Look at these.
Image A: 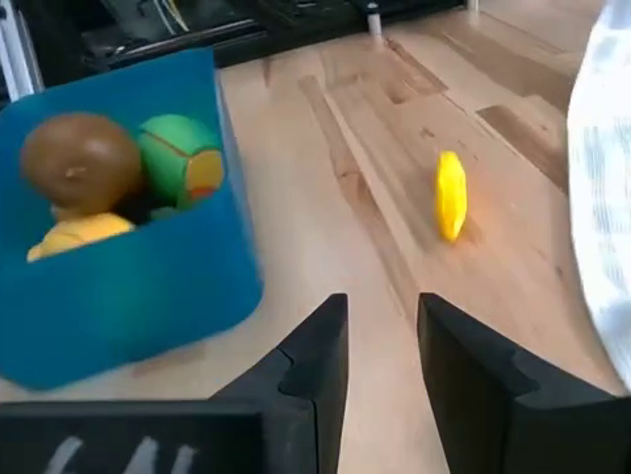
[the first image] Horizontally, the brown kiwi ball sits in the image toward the left.
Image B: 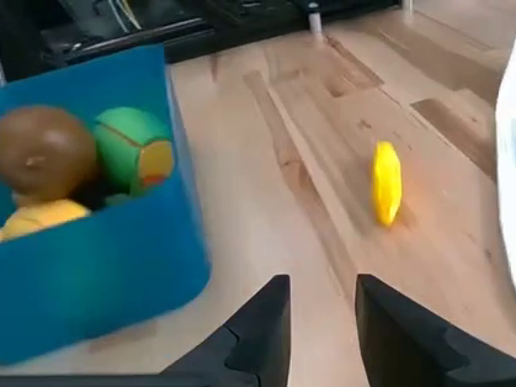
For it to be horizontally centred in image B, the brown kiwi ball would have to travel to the right.
